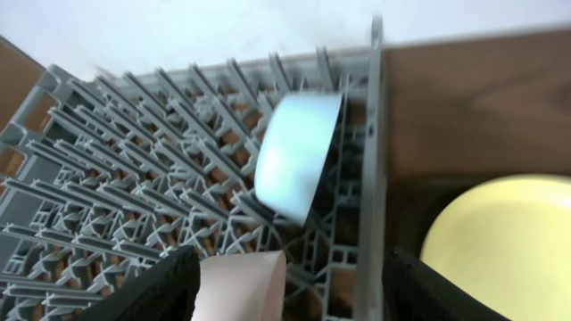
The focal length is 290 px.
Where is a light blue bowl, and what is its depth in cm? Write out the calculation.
Location: (299, 152)
Edges: (275, 211), (312, 92)
Apparent size = sqrt((312 - 275)**2 + (211 - 92)**2) = 125 px
Actual size ~ 9.8 cm
Depth = focal length * actual size / apparent size = 290 * 9.8 / 125 = 22.7 cm
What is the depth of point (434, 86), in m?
0.340
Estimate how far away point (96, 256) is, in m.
0.352
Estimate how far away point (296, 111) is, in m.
0.218
